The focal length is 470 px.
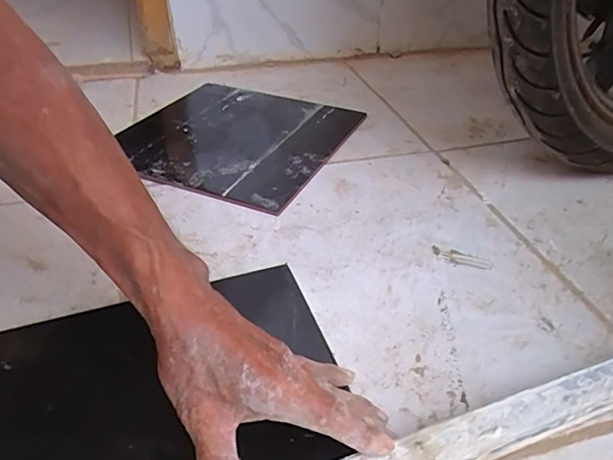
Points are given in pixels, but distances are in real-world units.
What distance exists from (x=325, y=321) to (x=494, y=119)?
1.707 feet

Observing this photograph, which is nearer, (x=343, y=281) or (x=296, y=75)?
(x=343, y=281)

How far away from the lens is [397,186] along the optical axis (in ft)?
1.894

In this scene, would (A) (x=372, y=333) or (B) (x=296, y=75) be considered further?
(B) (x=296, y=75)

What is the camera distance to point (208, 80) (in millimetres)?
853

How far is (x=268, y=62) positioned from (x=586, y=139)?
1.881ft

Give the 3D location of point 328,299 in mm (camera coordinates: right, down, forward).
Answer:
(19, 62, 422)

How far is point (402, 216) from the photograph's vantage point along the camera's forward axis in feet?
1.731

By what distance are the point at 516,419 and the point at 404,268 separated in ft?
0.578

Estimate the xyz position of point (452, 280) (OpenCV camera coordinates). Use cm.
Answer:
(13.8, 4.8, 44.6)

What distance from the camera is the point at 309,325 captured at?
39.0cm

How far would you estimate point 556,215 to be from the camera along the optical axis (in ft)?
1.749

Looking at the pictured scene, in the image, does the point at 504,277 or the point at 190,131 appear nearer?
the point at 504,277

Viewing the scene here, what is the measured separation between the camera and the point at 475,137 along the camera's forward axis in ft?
2.272

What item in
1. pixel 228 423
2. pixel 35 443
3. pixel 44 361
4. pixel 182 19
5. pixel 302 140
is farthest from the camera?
pixel 182 19

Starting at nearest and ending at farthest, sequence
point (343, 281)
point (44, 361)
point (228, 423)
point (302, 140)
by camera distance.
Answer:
point (228, 423) < point (44, 361) < point (343, 281) < point (302, 140)

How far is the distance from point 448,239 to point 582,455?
232 millimetres

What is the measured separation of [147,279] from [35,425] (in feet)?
0.472

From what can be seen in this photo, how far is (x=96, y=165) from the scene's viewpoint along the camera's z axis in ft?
0.923

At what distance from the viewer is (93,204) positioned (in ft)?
0.903

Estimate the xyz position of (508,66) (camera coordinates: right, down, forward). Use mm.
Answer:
(219, -177, 509)

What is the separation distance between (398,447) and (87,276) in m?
0.317

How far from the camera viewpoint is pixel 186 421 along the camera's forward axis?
0.267m
